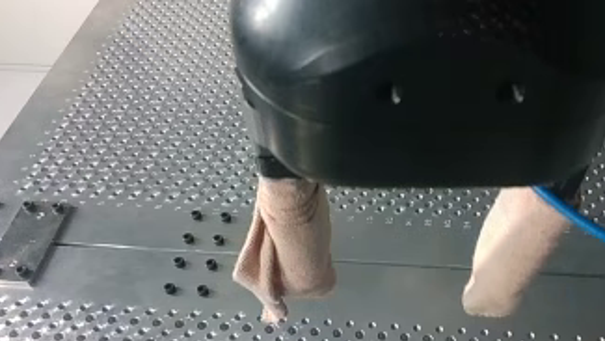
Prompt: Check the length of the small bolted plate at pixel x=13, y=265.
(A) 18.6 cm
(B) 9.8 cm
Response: (B) 9.8 cm

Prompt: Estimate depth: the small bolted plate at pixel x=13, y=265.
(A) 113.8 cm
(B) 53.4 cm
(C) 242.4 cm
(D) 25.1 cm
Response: (B) 53.4 cm

